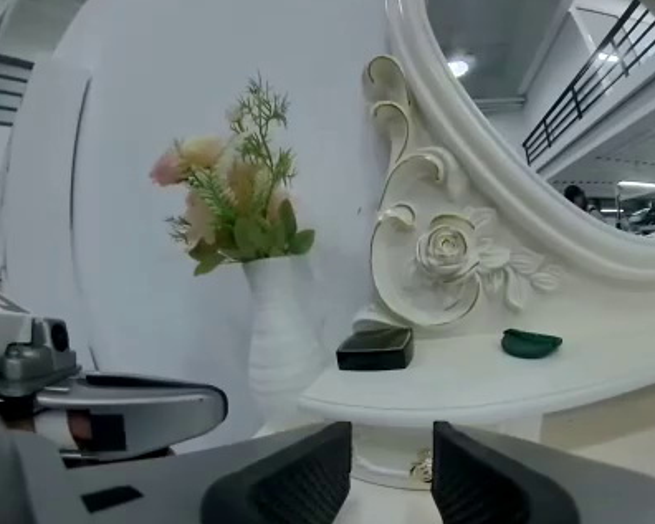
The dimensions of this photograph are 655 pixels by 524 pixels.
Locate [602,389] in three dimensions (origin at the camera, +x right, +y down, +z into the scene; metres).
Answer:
(0.168, 0.076, 0.083)

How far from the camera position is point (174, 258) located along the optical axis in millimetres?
469

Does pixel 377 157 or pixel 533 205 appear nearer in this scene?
pixel 533 205

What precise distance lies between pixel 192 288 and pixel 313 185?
29.1 centimetres

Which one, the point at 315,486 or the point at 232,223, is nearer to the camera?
the point at 315,486

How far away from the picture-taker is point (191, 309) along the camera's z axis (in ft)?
1.503

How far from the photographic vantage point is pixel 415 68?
0.226m

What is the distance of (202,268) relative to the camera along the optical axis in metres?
0.266

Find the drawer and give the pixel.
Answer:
(387, 460)

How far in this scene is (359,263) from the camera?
1.040 feet

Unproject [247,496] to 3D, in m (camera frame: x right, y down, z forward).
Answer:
(-0.021, 0.050, 0.042)

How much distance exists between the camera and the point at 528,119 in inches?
105.68

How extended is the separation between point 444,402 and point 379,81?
0.325 metres

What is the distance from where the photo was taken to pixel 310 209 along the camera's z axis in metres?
0.346

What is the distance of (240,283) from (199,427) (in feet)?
0.954

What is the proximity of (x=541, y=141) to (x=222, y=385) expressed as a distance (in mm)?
4333

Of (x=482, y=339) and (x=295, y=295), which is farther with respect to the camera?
(x=295, y=295)

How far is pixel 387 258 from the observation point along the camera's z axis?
0.259m
